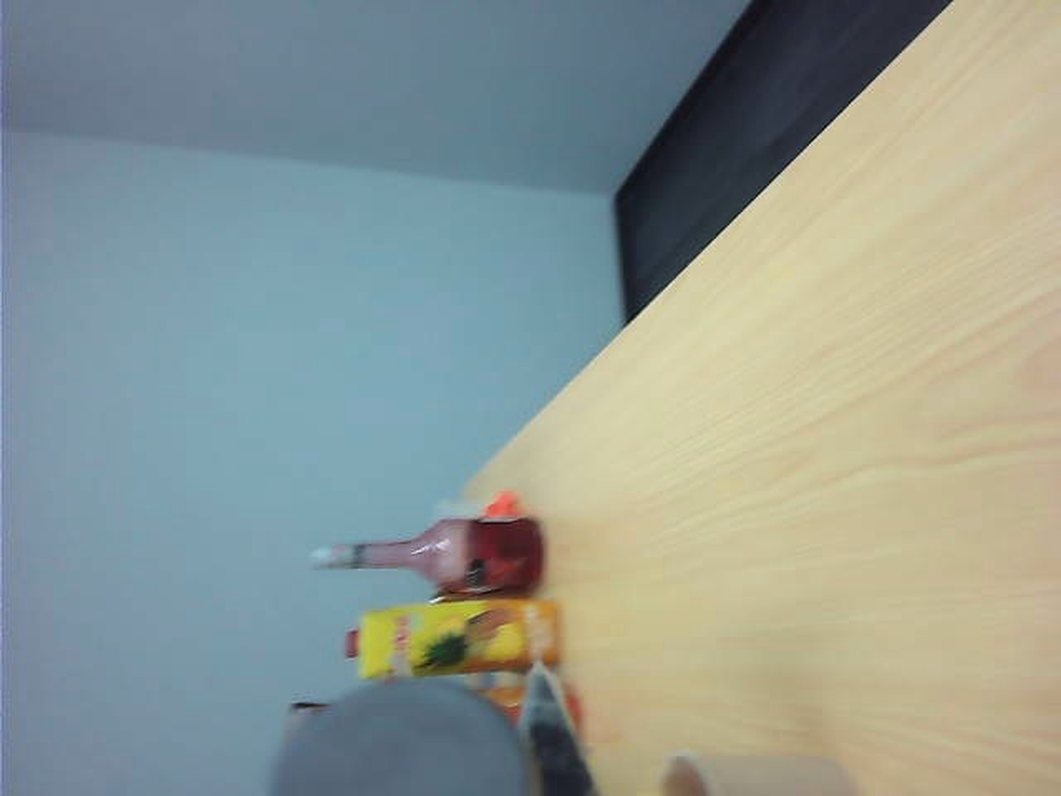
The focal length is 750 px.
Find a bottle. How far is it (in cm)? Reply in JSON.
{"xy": [481, 554], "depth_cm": 94.8}
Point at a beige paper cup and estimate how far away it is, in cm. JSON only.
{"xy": [808, 770], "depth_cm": 42.2}
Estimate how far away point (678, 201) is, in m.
2.081
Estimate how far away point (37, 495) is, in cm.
153.1
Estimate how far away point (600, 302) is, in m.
2.250
